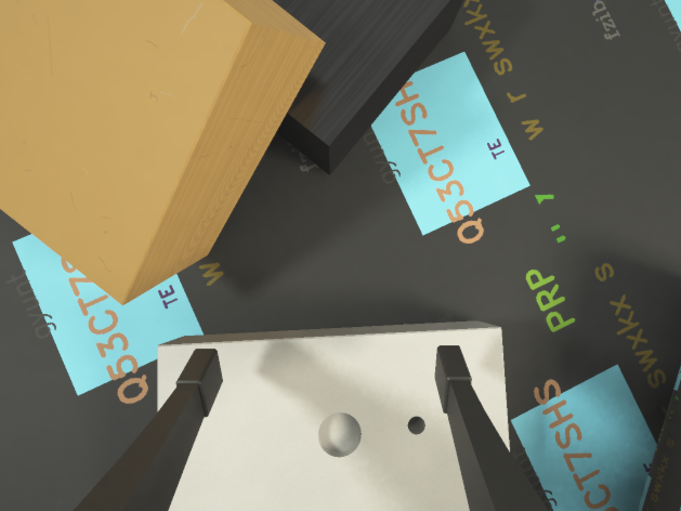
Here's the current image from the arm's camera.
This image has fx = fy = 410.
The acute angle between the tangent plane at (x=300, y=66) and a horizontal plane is 90 deg.
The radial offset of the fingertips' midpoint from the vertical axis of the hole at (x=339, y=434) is 3.0 centimetres.
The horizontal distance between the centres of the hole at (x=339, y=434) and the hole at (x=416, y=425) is 2.8 centimetres.
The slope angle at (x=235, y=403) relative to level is 0 deg.
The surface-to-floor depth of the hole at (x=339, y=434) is 0.4 centimetres.
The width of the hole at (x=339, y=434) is 1.6 centimetres.
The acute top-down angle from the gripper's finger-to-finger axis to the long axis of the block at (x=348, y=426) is 2 deg.
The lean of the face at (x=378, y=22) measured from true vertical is 90 deg.
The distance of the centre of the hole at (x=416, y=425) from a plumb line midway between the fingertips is 4.2 centimetres.
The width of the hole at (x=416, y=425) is 0.7 centimetres.
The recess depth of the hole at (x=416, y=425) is 1.1 centimetres.
